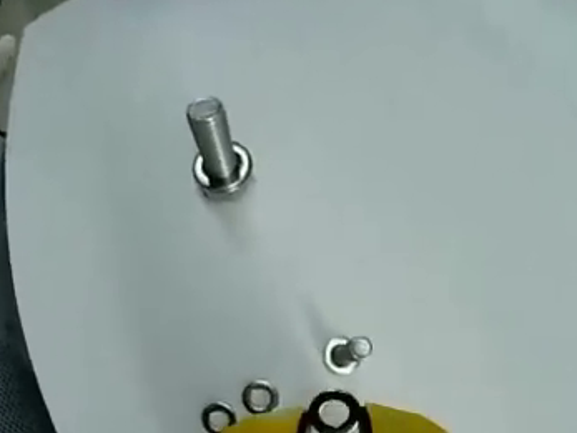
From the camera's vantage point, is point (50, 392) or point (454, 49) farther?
point (454, 49)

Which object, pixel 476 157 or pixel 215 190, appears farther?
pixel 476 157

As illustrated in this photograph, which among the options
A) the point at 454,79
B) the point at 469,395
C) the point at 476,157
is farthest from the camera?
the point at 454,79

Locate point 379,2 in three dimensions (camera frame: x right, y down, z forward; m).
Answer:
(0.093, -0.236, 0.324)

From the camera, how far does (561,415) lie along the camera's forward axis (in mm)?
151

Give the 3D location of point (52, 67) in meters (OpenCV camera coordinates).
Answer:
(-0.259, -0.168, 0.297)

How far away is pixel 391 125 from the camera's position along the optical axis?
0.244 m

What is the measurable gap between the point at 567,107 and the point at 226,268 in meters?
0.361

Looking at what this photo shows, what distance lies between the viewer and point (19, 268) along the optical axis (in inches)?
7.87

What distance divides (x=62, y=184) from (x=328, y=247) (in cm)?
20.2

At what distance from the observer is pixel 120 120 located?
0.251 metres

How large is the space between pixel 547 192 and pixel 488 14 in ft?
0.868

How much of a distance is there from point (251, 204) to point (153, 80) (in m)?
0.152

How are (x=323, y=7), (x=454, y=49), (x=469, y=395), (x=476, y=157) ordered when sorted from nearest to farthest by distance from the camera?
(x=469, y=395) < (x=476, y=157) < (x=454, y=49) < (x=323, y=7)

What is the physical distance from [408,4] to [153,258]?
0.360 meters

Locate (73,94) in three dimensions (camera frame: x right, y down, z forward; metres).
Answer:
(-0.201, -0.118, 0.272)

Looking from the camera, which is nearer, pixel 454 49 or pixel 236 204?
pixel 236 204

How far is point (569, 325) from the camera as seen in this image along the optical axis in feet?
0.580

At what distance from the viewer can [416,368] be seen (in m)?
0.172

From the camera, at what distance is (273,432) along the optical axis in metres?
0.083

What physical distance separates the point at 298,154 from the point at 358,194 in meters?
0.048

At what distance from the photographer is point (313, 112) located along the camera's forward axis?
248mm

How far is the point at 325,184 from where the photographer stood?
8.73 inches
